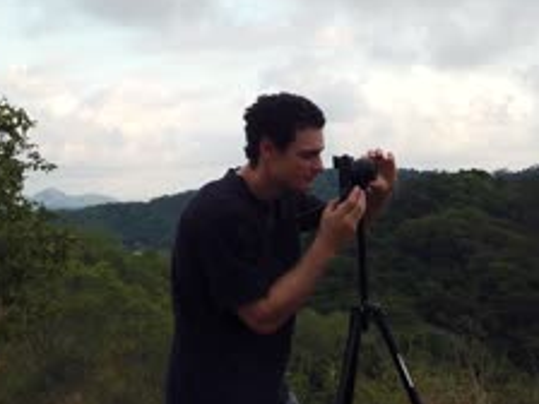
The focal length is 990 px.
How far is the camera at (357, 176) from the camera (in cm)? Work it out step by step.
Endpoints: (333, 168), (376, 168)
Actual span ≈ 13.8 cm
Span in pixels = 376 - 333 = 43 px
Distance from the camera = focal length · actual span / span in pixels = 990 · 13.8 / 43 = 317.7 cm
